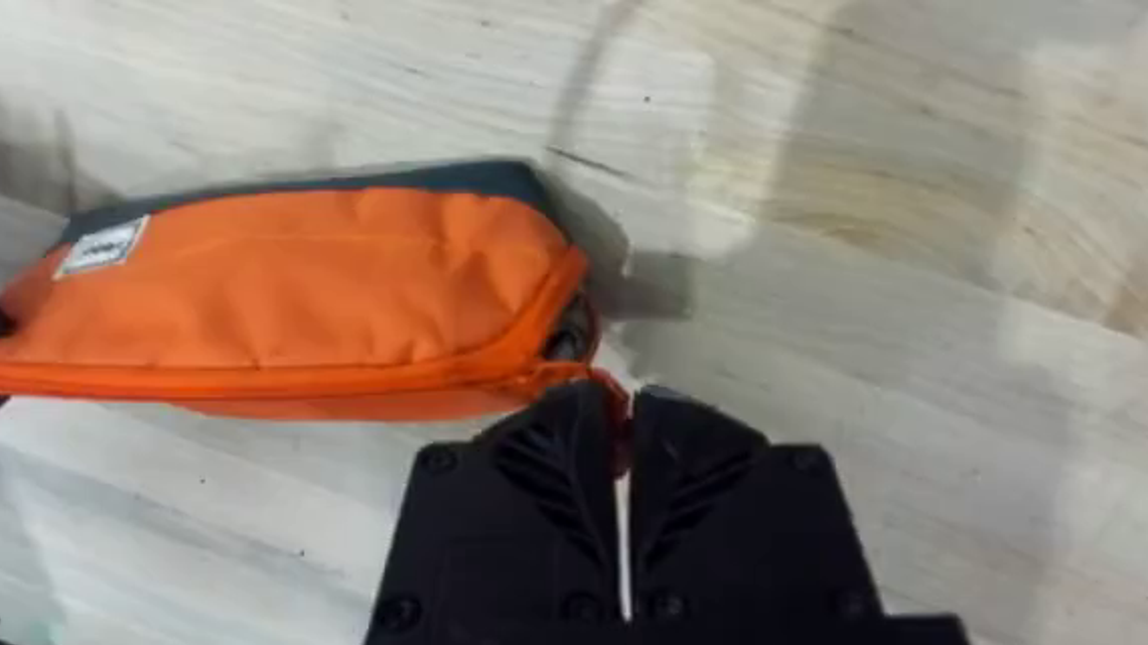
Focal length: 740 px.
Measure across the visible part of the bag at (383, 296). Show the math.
Actual size ≈ 20.3 cm
Edge pixels: (17, 324), (620, 278)
Apparent size = √((620 − 17)² + (324 − 278)²) = 605 px
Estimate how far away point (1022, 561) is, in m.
0.286
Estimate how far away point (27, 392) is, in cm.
22.6
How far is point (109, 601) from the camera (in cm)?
40.5
